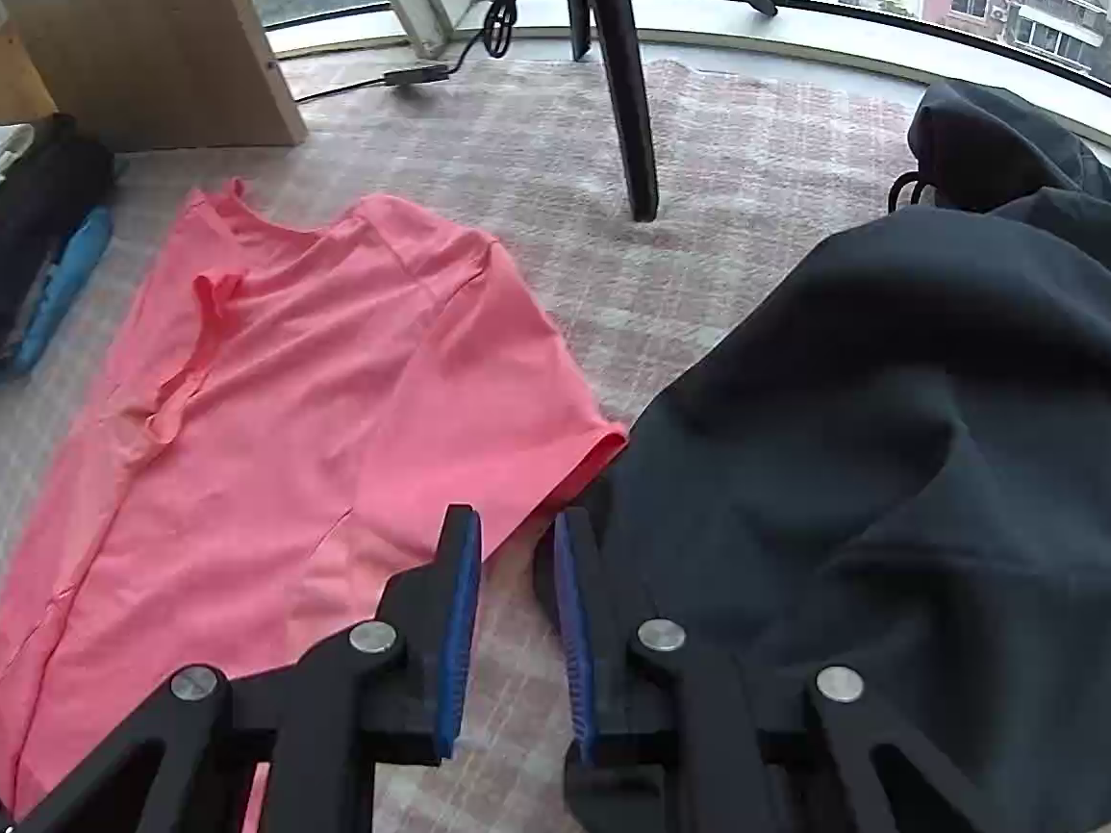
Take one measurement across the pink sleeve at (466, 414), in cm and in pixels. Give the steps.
Physical size ≈ 11.8 cm
Edges: (360, 489), (564, 346)
Size in the image = √((564 − 360)² + (489 − 346)²) = 249 px
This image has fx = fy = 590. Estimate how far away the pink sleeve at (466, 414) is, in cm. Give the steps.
Depth = focal length × physical size / size in the image = 590 × 11.8 / 249 = 28.0 cm
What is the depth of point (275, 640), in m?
0.25
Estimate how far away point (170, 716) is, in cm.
5.6
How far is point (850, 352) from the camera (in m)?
0.17
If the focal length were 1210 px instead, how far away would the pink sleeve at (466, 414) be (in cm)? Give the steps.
Depth = focal length × physical size / size in the image = 1210 × 11.8 / 249 = 57.3 cm
